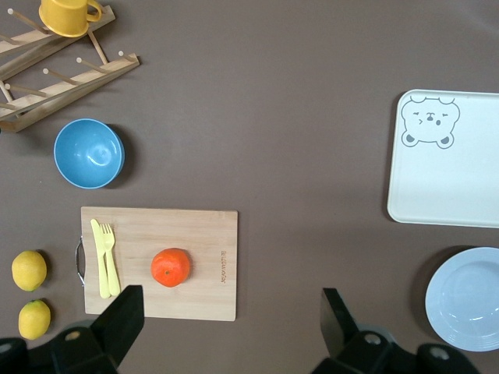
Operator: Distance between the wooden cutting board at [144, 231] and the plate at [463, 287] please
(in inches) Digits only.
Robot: 26.6
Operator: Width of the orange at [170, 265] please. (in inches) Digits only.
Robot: 3.0
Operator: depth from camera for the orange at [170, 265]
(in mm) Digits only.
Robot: 580
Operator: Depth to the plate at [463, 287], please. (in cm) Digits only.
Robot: 62.3
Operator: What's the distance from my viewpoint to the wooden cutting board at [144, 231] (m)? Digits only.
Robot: 0.631
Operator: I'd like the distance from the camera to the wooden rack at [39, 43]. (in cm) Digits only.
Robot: 57.4
